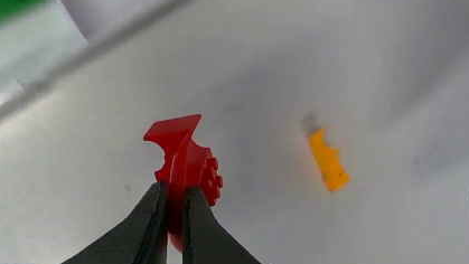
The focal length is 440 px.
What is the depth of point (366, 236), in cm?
28.2
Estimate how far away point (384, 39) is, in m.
0.27
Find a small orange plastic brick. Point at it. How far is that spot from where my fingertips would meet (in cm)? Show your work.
Where the fingertips would meet: pixel (176, 192), depth ≈ 14.9 cm
Small orange plastic brick: pixel (336, 177), depth ≈ 26.7 cm
Ahead = object depth − fingertip depth = 26.7 − 14.9 = 11.8 cm
Right of the fingertips ≈ 9.2 cm
Down from the fingertips ≈ 0.5 cm
Straight-line distance = √(ahead² + right² + down²) = √(11.8² + 9.2² + 0.5²) = 15.0 cm
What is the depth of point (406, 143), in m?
0.28
